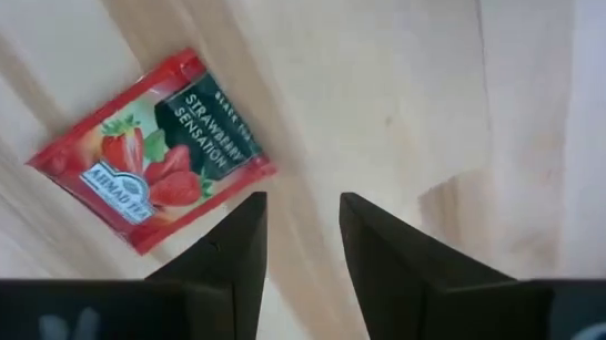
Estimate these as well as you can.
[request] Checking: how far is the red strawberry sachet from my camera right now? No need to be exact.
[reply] 6 inches.
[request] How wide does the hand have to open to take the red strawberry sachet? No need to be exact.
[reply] 3 inches.
